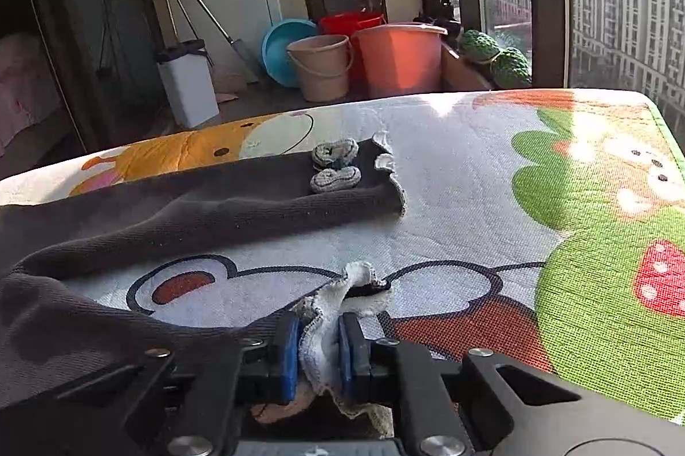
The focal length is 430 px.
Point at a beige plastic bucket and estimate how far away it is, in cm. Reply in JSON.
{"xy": [321, 66], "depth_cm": 175.2}
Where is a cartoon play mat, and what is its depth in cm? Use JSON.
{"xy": [598, 233], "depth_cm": 21.0}
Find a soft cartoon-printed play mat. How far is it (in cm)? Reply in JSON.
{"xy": [598, 290], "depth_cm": 18.3}
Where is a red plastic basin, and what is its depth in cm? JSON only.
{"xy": [350, 20], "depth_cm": 194.2}
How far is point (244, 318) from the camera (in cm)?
21.9
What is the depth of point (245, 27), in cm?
205.2
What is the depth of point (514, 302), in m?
0.193
